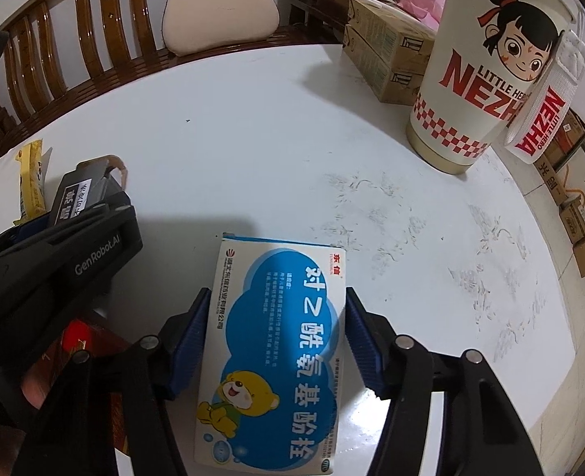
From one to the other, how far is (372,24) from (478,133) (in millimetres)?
143

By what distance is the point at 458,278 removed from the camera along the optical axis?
13.4cm

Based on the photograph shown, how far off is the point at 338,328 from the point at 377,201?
0.088 meters

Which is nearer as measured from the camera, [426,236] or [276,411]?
[276,411]

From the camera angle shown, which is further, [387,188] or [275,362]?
[387,188]

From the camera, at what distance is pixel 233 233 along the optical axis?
139 mm

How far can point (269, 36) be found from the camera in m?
0.708

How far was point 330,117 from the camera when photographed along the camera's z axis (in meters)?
0.185

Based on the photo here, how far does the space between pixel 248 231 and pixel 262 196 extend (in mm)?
25

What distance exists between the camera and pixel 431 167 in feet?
0.559

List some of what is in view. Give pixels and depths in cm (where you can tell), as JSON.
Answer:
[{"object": "cartoon bear", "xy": [243, 394], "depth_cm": 8.2}, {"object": "tall Nezha paper cup", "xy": [480, 71]}]

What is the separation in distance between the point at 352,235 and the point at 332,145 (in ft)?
0.235

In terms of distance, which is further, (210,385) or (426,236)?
(426,236)

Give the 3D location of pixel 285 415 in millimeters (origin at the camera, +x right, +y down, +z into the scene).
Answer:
(-2, 67, 78)

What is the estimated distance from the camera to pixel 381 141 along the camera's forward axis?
0.582ft

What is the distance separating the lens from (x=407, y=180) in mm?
162

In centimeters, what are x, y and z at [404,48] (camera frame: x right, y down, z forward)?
(9.1, -14.8, 14.3)

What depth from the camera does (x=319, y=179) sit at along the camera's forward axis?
0.518 feet
